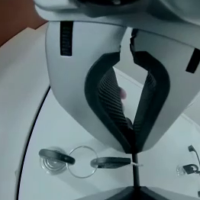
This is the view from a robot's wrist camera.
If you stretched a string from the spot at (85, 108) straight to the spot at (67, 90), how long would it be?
0.7 in
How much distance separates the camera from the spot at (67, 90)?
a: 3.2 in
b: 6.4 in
a: 3.2 in
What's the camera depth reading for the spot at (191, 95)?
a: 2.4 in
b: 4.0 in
a: 2.4 in
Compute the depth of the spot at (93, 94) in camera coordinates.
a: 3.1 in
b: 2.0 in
a: 3.1 in
